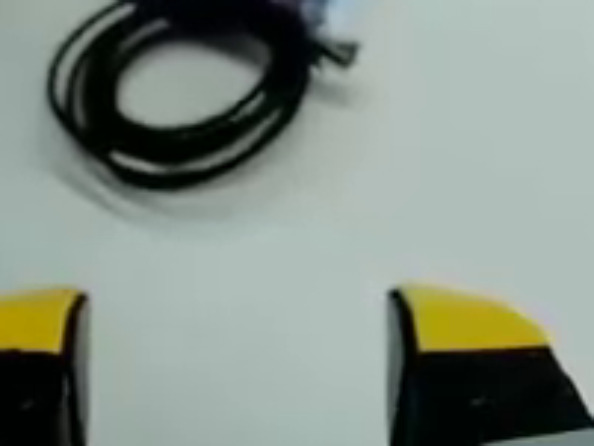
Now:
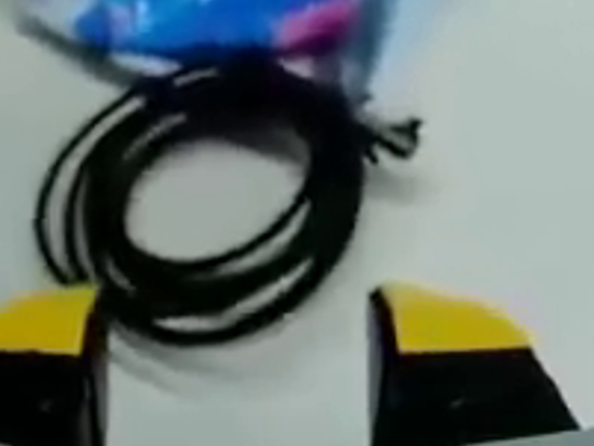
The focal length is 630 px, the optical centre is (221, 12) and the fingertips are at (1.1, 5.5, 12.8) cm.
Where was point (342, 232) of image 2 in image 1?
[287, 116]
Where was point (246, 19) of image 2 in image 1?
out of view
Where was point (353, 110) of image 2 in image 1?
[308, 30]
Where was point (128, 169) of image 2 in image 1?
[121, 58]
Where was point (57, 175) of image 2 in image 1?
[64, 55]
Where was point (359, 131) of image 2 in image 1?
[311, 45]
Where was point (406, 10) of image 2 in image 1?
out of view
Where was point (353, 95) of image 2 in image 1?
[309, 20]
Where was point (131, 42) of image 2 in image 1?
out of view
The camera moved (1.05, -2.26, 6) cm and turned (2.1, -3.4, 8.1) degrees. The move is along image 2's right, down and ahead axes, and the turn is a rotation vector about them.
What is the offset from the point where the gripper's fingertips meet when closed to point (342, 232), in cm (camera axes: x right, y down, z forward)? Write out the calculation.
Match in image 1: (287, 116)
Lens distortion: too large to triangulate
Depth ≈ 17.4 cm
Right of the camera ≈ 3.5 cm
Down from the camera ≈ 6.5 cm
From the fingertips = (right, down, depth) - fingertips = (3.5, 6.5, 17.4) - (1.1, 5.5, 12.8) = (2.4, 1.0, 4.6) cm
Would the fingertips close on that exact spot? no
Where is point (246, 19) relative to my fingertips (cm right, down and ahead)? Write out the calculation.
Match in image 1: out of view, so can't triangulate
Depth ≈ 26.4 cm
Right of the camera = (x - centre x) × depth / focal length = (246 - 221) × 26.4 / 630 = 1.0 cm
Down from the camera = (y - centre y) × depth / focal length = (19 - 12) × 26.4 / 630 = 0.3 cm
From the fingertips = (right, down, depth) - fingertips = (1.0, 0.3, 26.4) - (1.1, 5.5, 12.8) = (-0.1, -5.2, 13.6) cm
Would the fingertips close on that exact spot? no
